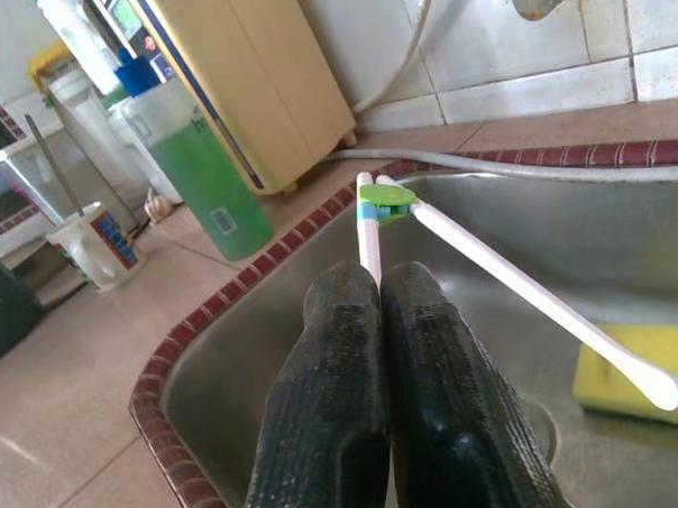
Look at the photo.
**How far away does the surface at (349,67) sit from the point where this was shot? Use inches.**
20.9

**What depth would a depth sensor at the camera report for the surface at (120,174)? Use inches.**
32.0

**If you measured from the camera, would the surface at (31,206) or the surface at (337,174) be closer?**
surface at (337,174)

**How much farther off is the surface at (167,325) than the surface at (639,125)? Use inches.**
3.6

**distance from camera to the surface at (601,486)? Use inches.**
11.4

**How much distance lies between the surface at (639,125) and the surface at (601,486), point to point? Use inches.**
9.7

